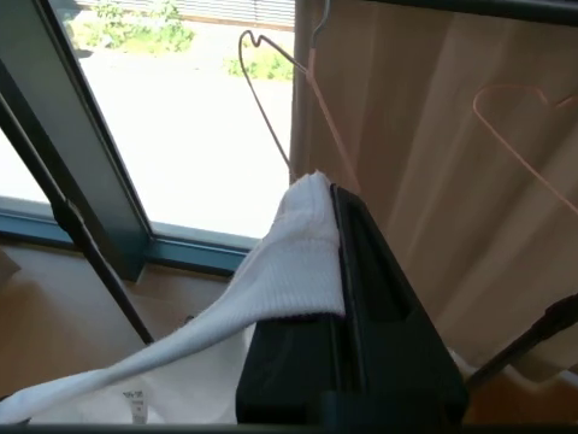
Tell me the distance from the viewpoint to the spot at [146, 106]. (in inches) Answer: around 39.0 in
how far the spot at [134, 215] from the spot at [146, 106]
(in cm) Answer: around 47.4 cm
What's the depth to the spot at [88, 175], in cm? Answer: around 109.9 cm
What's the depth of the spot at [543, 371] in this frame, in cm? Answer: around 107.4 cm
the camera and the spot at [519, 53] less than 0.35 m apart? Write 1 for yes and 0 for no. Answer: 0
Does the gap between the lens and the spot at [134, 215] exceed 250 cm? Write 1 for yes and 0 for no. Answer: 0
